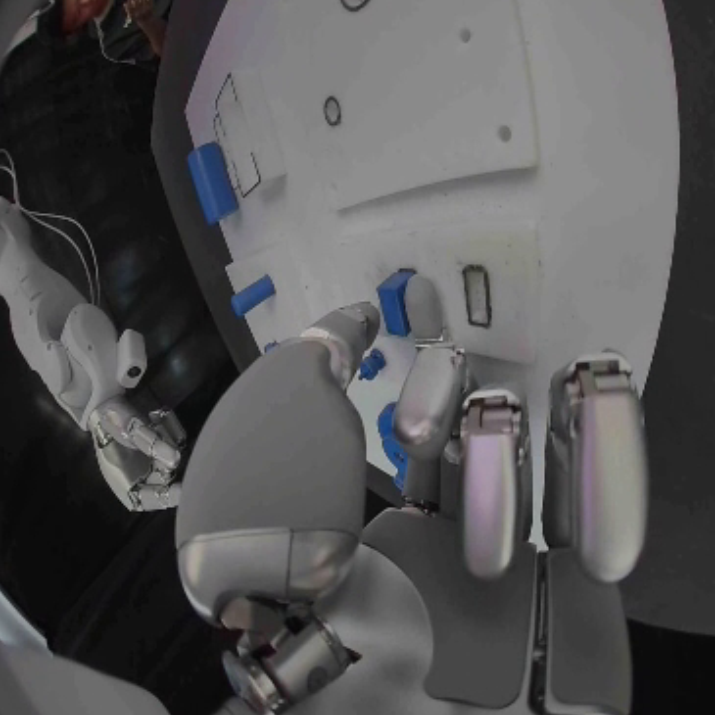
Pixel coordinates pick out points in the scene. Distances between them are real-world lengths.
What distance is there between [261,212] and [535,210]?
20.4 centimetres

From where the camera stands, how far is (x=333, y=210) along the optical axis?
140 millimetres

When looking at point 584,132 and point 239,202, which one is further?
point 239,202

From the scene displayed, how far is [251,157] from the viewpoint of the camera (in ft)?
0.497

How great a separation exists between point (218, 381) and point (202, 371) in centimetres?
8.0

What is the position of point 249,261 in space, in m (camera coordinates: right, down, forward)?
(-0.106, -0.074, 0.244)

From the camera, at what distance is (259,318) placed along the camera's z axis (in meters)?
0.284

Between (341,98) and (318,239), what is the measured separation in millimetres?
81

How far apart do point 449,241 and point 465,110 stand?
4.4cm

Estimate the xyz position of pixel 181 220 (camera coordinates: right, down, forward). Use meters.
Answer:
(-0.320, -0.192, 0.402)

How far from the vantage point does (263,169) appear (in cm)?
15.5

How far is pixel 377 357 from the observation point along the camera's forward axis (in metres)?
0.185

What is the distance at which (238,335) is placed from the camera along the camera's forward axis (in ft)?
1.450

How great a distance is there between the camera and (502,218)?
8.9 cm

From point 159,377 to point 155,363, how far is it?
0.168 feet

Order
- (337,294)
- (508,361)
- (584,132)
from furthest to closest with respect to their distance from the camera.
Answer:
(337,294) → (508,361) → (584,132)

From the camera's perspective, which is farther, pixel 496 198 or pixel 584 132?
pixel 496 198

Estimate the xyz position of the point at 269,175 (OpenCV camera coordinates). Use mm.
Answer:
(-61, -96, 158)

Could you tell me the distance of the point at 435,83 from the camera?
0.076 meters

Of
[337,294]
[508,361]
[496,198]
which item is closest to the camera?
[496,198]

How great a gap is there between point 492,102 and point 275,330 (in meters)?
0.245

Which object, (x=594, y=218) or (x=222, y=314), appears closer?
(x=594, y=218)

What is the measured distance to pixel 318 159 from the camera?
133 millimetres
